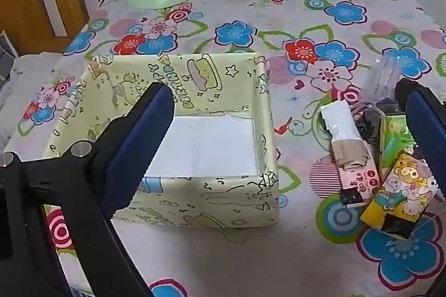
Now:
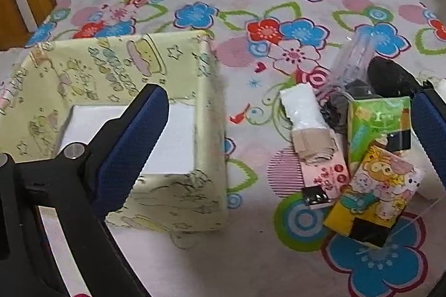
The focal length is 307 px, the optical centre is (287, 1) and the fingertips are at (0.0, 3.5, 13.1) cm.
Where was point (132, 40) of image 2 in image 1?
[192, 59]
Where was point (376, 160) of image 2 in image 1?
[405, 166]
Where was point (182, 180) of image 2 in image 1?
[257, 180]
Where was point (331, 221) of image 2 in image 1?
[366, 216]
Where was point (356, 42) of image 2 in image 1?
[384, 64]
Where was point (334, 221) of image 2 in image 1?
[369, 216]
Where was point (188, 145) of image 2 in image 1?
[249, 151]
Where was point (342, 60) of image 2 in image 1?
[372, 81]
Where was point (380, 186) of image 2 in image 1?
[408, 187]
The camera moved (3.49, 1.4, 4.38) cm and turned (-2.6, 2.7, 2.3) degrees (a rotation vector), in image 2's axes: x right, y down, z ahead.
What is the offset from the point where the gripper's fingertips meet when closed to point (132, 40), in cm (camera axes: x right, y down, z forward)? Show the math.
Match in image 1: (192, 59)
Lens distortion: too large to triangulate
Depth by eye: about 26.3 cm
Right of the camera: about -14.8 cm
Down from the camera: about 3.7 cm
Offset = (right, down, depth) - fingertips = (-14.8, 3.7, 26.3) - (0.0, 3.5, 13.1) = (-14.8, 0.2, 13.2) cm
Between the fingers? no
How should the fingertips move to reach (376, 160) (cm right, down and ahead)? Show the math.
Match in image 1: (405, 166)
Lens distortion: too large to triangulate
Depth by eye: about 20.8 cm
Right of the camera: about 6.9 cm
Down from the camera: about 12.4 cm
Offset = (right, down, depth) - fingertips = (6.9, 12.4, 20.8) - (0.0, 3.5, 13.1) = (6.9, 8.9, 7.7) cm
Between the fingers? no
